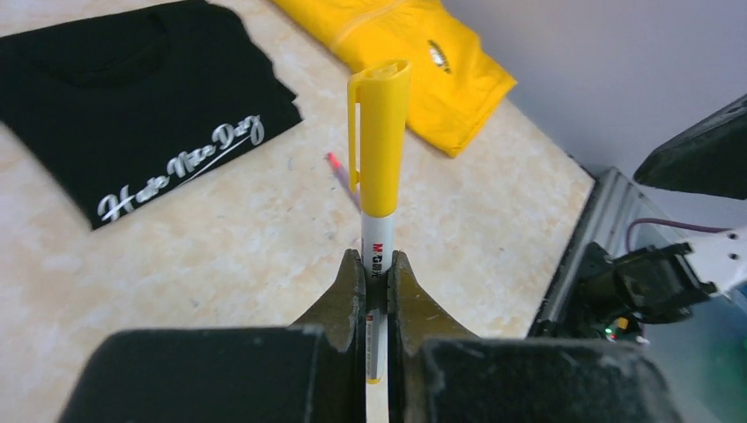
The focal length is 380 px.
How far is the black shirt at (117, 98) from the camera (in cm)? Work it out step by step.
Actual size ≈ 26.1 cm
Edge pixels: (27, 145), (245, 32)
Size in pixels = sqrt((245 - 27)^2 + (145 - 32)^2) = 246 px
Depth = focal length * actual size / size in pixels = 380 * 26.1 / 246 = 40.3 cm
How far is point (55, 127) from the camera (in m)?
0.346
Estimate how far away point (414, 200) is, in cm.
50.8
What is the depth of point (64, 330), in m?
0.306
